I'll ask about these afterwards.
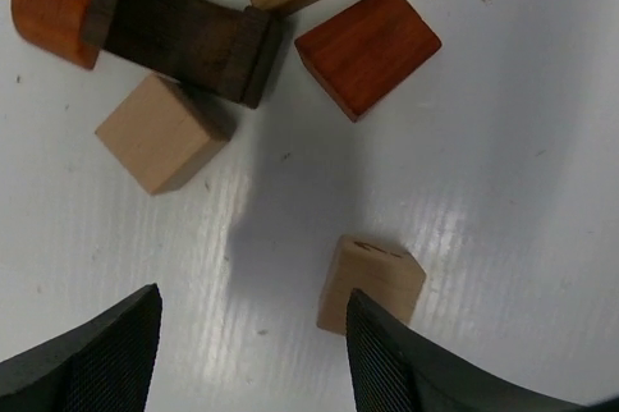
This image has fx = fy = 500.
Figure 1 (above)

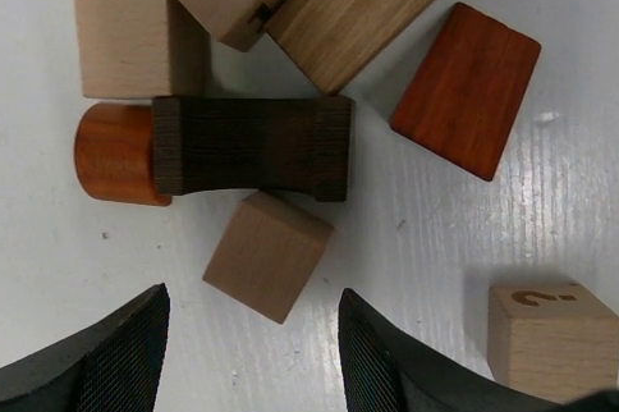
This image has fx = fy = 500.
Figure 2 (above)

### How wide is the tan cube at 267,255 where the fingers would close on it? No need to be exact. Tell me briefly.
Around 30 mm, I'd say.

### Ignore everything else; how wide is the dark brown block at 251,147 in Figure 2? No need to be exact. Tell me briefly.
Just about 29 mm.

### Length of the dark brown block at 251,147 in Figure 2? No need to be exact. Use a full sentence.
I make the dark brown block at 251,147 in Figure 2 about 59 mm.

